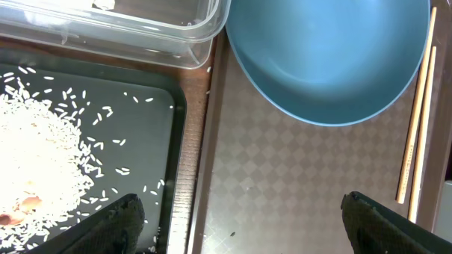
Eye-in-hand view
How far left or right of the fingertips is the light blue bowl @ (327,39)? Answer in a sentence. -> Compared with the fingertips, the light blue bowl @ (327,39) sits off to the side by 9.4 centimeters right.
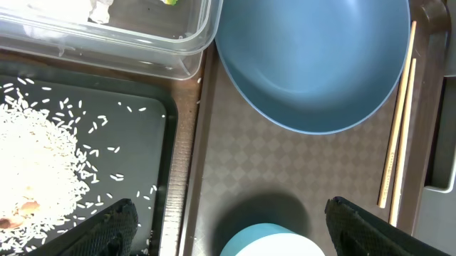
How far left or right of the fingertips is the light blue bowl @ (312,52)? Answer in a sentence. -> Compared with the fingertips, the light blue bowl @ (312,52) sits off to the side by 9.4 centimeters right.
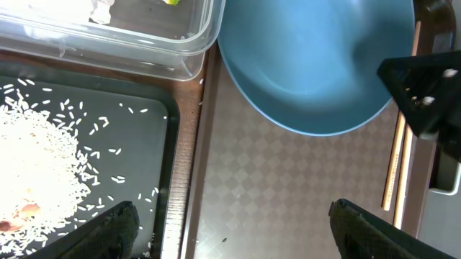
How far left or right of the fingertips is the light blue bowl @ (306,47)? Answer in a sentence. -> Compared with the fingertips, the light blue bowl @ (306,47) sits off to the side by 8.3 centimeters right.
